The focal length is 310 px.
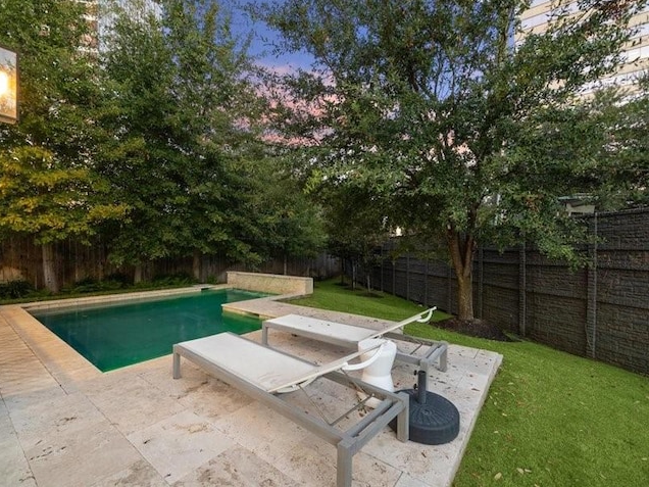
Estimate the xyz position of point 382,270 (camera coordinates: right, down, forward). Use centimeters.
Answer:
(307, 141, 1645)

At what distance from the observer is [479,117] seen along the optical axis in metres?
5.60

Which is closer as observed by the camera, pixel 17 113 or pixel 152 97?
pixel 17 113

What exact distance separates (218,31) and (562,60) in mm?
12476

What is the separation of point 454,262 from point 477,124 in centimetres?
326

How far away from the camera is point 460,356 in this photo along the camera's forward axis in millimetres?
4456

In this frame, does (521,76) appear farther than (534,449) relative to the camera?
Yes

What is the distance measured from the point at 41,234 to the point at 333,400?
33.2ft

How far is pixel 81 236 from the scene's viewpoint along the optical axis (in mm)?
9799

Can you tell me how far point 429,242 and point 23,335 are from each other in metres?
9.74

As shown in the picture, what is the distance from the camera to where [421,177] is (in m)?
6.16

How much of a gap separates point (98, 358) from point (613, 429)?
23.2ft

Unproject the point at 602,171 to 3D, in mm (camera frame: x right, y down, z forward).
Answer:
(5425, -1416, 6033)

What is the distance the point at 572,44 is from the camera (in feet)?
15.8

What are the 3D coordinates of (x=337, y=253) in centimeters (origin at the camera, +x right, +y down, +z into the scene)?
(72, 57, 1750)

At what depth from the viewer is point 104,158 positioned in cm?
966

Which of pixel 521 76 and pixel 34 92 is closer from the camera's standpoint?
pixel 521 76

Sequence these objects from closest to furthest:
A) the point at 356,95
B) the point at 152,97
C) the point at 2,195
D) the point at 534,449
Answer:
the point at 534,449
the point at 356,95
the point at 2,195
the point at 152,97

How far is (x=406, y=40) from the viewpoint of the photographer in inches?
227

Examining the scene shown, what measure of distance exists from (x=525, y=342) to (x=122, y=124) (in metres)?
13.4

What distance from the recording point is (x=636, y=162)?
580 cm

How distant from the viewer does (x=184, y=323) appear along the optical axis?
7.51 m

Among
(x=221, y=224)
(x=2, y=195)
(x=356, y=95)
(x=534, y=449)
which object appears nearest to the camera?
(x=534, y=449)
